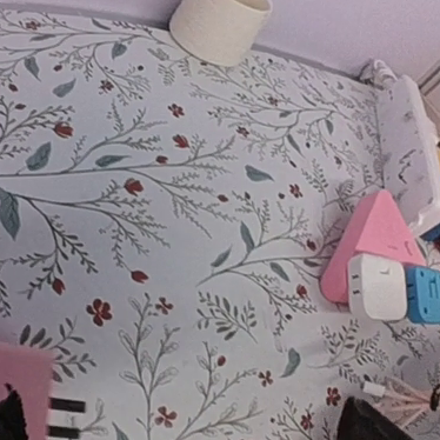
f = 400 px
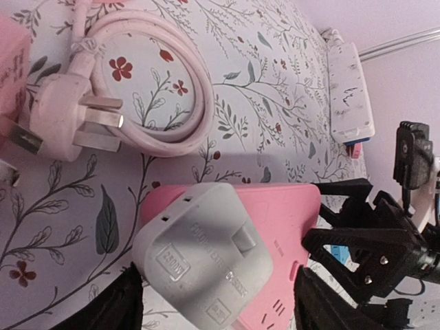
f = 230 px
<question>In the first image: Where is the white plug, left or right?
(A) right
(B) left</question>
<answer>A</answer>
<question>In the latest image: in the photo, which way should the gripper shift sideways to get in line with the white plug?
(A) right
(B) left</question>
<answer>B</answer>
